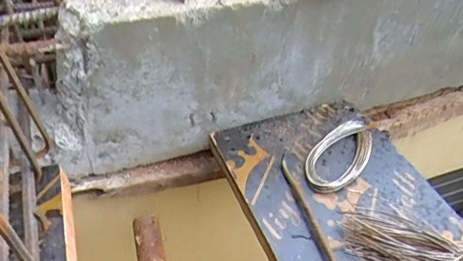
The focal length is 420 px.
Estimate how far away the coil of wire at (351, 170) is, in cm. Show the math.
Edge pixels: (306, 179), (371, 133)
Actual size: about 13.9 cm
Apparent size = sqrt((371 - 306)^2 + (179 - 133)^2) = 80 px
Distance from the camera = focal length * actual size / apparent size = 420 * 13.9 / 80 = 73.0 cm
